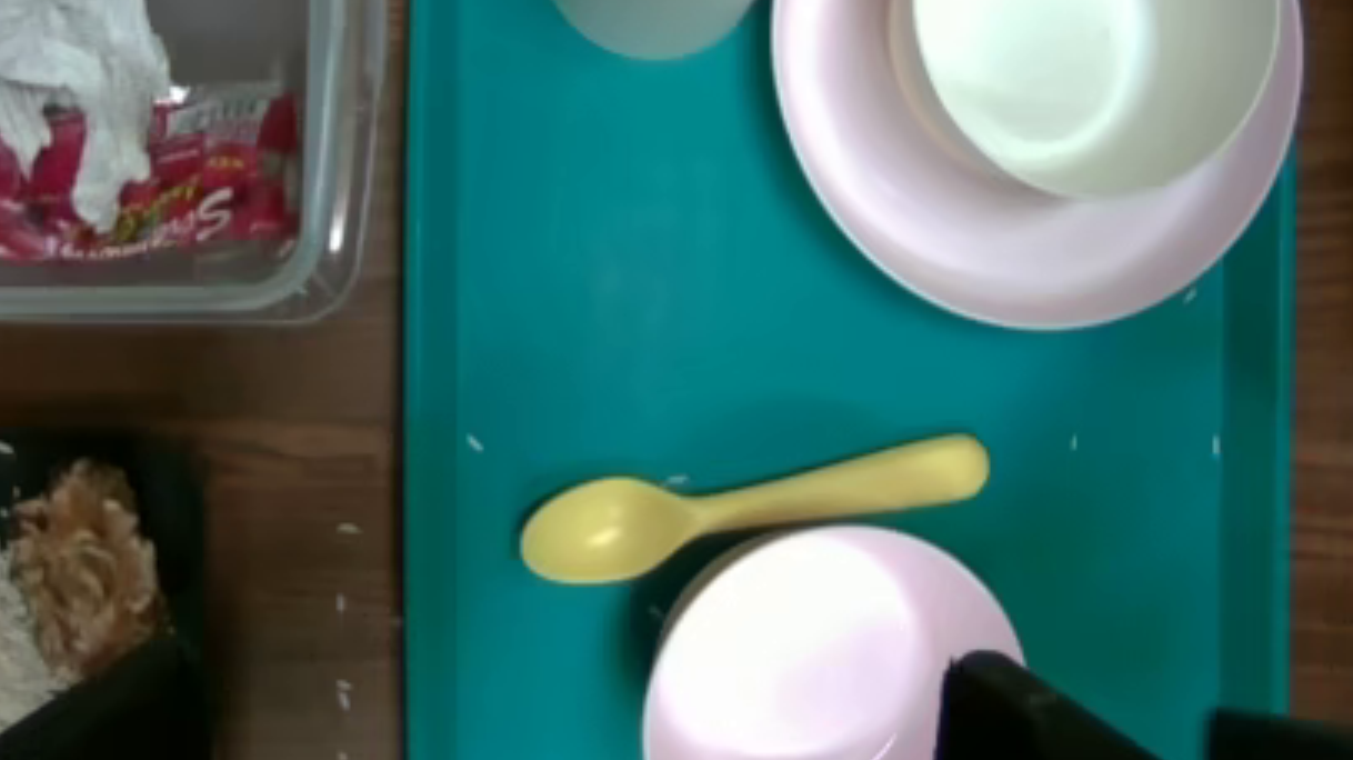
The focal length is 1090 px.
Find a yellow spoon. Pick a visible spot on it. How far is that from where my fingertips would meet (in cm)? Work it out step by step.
Where the fingertips would meet: at (570, 694), depth ≈ 9.5 cm
Yellow spoon: at (611, 525), depth ≈ 35.1 cm
Forward = object depth - fingertip depth = 35.1 - 9.5 = 25.6 cm
Right of the fingertips ≈ 1.1 cm
Down from the fingertips ≈ 3.6 cm
Total distance = √(forward² + right² + down²) = √(25.6² + 1.1² + 3.6²) = 25.9 cm
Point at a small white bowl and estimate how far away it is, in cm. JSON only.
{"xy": [1084, 35], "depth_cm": 37.6}
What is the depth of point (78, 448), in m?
0.338
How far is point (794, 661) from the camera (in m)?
0.364
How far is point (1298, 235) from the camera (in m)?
0.393
